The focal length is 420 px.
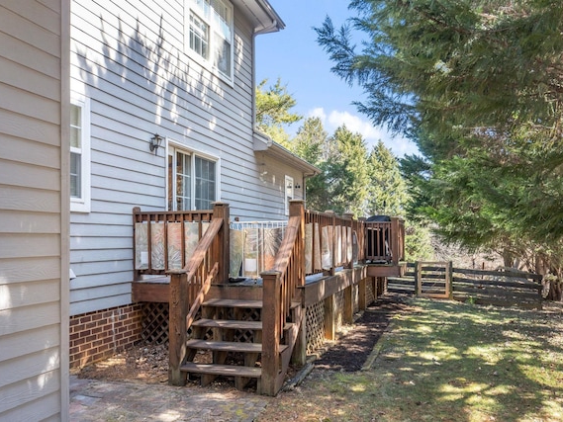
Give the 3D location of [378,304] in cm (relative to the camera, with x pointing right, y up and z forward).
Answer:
(263, -255, 1137)

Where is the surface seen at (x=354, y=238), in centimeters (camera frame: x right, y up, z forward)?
(144, -55, 825)

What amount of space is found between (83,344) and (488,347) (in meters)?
5.92

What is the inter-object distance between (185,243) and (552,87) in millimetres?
4769

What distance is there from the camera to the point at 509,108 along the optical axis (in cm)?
436

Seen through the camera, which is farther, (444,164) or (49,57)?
(444,164)

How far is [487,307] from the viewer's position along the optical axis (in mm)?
11617

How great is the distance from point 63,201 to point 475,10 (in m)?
5.05

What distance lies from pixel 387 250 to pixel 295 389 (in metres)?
5.92

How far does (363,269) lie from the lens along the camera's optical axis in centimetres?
887

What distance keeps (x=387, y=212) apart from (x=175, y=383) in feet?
81.3

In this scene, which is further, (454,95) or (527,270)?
(527,270)

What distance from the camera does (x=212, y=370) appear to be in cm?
432

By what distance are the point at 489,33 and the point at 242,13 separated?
6492mm

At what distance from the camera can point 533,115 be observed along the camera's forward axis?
436 cm

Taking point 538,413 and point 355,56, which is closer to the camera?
point 538,413

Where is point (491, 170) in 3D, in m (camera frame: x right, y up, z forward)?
(2.66, 0.51, 5.31)

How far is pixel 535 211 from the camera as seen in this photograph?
4528 millimetres

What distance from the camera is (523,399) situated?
14.3 feet

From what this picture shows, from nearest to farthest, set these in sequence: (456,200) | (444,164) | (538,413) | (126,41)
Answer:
(538,413), (126,41), (456,200), (444,164)

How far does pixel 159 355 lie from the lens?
5.47 m

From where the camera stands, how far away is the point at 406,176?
16525 millimetres

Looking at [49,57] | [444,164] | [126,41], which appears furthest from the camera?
[444,164]
